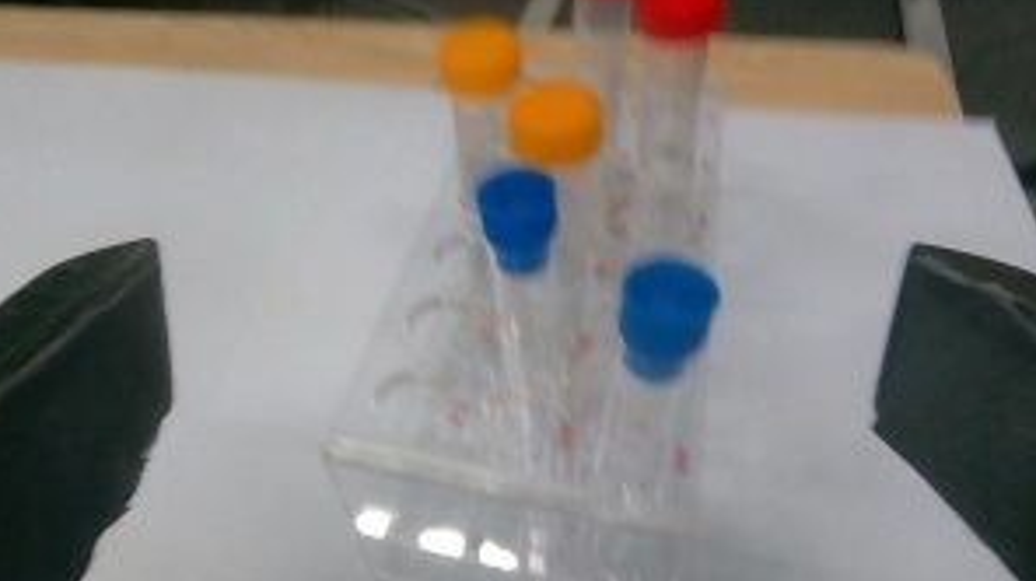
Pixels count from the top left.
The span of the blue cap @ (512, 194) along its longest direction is 21 mm.
